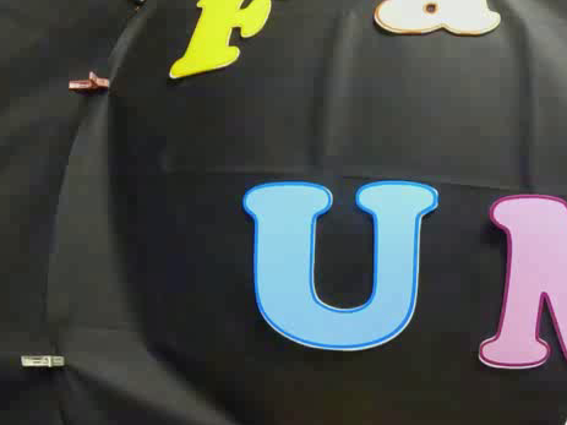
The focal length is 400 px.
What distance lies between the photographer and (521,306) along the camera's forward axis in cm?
49.4

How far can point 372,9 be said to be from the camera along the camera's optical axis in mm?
680

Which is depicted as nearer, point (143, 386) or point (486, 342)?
point (486, 342)

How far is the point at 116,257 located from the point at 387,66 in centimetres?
68.5

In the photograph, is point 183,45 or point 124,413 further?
point 183,45

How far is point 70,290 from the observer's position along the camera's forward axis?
28.92 inches

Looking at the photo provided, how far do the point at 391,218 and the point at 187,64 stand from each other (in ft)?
1.968

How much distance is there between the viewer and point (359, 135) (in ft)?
2.062

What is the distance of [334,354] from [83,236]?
1.962 feet

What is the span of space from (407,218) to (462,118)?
0.216m

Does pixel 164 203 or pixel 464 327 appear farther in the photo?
pixel 164 203

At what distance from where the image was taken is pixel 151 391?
0.691m

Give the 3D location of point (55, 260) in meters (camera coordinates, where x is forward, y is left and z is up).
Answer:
(0.741, 0.499, -0.088)

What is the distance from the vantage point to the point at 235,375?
685mm

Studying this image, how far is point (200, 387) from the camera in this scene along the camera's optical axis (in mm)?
713

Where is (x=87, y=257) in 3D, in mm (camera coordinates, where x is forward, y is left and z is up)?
(775, 432, -90)

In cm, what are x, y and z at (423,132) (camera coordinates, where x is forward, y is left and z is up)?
(59.7, -21.7, 15.3)

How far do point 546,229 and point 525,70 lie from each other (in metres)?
0.330

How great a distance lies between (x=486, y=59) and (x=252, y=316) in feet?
2.206

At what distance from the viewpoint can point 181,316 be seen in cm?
73.7

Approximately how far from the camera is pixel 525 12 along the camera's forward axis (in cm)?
57.2
